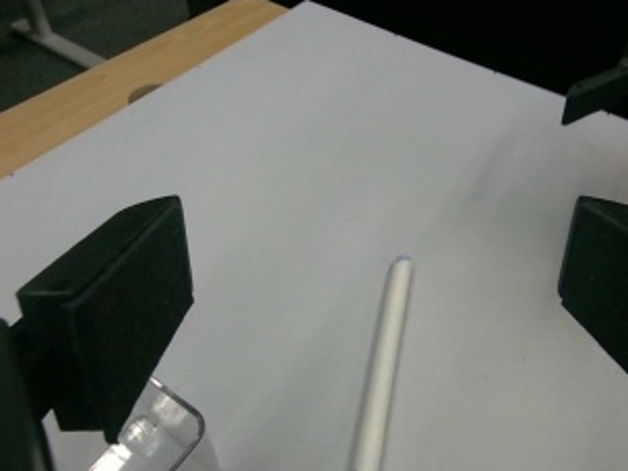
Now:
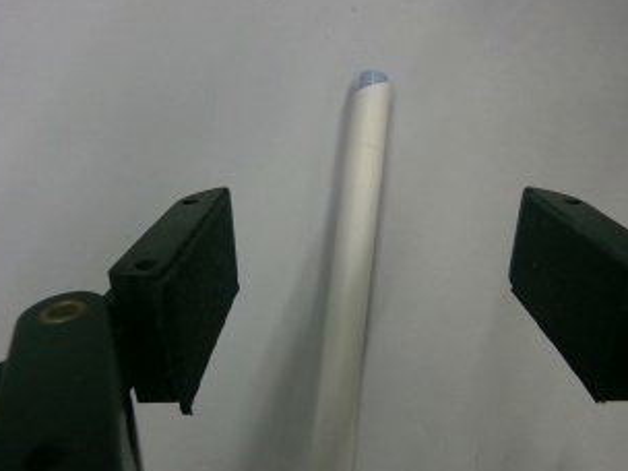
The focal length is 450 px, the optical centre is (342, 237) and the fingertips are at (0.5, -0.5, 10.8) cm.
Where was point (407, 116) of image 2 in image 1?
[421, 280]
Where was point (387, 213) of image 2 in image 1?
[407, 331]
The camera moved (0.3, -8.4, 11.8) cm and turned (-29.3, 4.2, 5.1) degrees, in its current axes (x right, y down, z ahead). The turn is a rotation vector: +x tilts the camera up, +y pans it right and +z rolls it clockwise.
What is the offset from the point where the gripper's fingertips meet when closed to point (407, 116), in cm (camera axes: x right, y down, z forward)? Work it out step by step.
In image 1: (421, 280)
Lens distortion: small
With the camera's turn undone = (421, 280) rotated by (29.3, -4.2, -5.1) degrees = (385, 33)
Parallax in y = 33 - 116 = -83 px
Pixels from centre = 33 - 237 = -204 px
Depth = (focal length * move down - pixels from centre * move ahead) / parallax = (450 * (-8.4) - (-204) * 11.8) / (-83) = (-3780 - (-2407.2)) / (-83) = -1372.8 / (-83) = 16.5 cm
Right of the camera = (x - centre x) * depth / focal length = (407 - 342) * 16.5 / 450 = 2.4 cm
Down from the camera = (y - centre y) * depth / focal length = (116 - 237) * 16.5 / 450 = -4.4 cm
From the fingertips = (right, down, depth) - fingertips = (2.4, -4.4, 16.5) - (0.5, -0.5, 10.8) = (1.9, -3.9, 5.7) cm
Would the fingertips close on that exact spot? no
